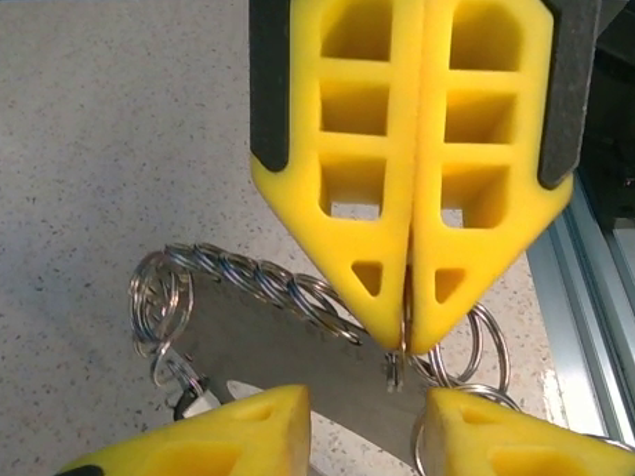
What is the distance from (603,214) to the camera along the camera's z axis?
35.5 centimetres

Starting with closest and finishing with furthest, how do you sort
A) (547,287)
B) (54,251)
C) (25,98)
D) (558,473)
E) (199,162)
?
(558,473), (547,287), (54,251), (199,162), (25,98)

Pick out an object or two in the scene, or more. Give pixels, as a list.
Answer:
- keyring [262,279]

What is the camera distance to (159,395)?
1.017 ft

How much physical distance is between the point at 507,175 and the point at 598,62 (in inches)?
13.30

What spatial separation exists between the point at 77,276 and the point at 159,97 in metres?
0.193

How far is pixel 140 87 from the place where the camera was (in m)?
0.498

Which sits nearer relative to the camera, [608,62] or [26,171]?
[608,62]

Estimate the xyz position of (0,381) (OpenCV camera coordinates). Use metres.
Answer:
(-0.181, 0.082, 0.324)

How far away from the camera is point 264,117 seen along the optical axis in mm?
81

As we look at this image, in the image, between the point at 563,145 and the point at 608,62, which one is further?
the point at 608,62

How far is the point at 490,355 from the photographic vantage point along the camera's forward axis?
306mm

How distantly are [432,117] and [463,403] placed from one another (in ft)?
0.143

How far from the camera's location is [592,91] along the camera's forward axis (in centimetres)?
36.6

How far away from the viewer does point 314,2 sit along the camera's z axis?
0.250 ft

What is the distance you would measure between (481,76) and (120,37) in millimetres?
559

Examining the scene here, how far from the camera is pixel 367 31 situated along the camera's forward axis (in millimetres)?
83

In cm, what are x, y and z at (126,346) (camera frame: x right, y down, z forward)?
(-11.3, 6.5, 33.2)
